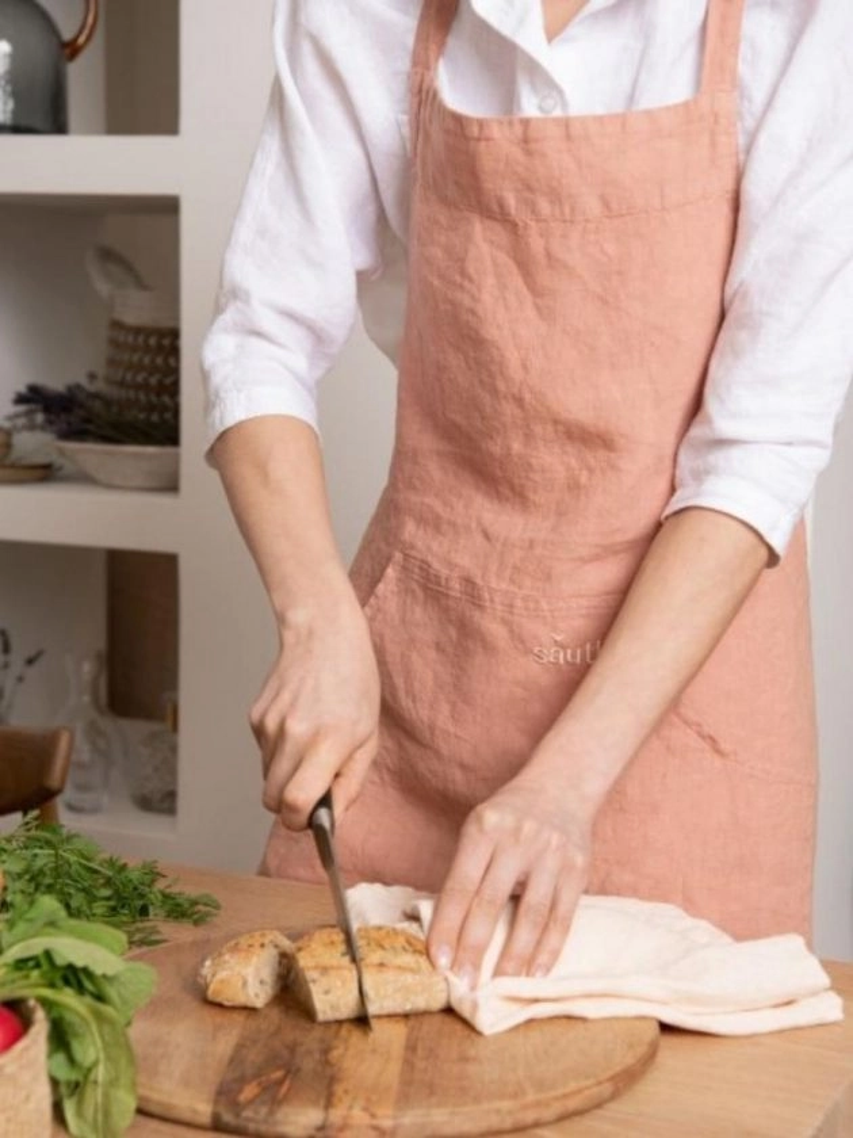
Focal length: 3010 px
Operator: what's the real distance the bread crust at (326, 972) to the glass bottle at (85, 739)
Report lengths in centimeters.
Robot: My estimate is 168.5 centimeters.
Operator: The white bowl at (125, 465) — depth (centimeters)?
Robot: 360.4 centimeters, roughly.
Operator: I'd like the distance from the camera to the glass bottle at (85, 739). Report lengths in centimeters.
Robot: Maybe 372.1 centimeters.
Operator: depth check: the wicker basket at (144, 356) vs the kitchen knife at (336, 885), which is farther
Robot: Farther: the wicker basket
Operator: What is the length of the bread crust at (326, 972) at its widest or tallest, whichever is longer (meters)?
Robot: Around 0.171 meters long.
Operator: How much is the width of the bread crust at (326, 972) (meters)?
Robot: Around 0.064 meters, I'd say.
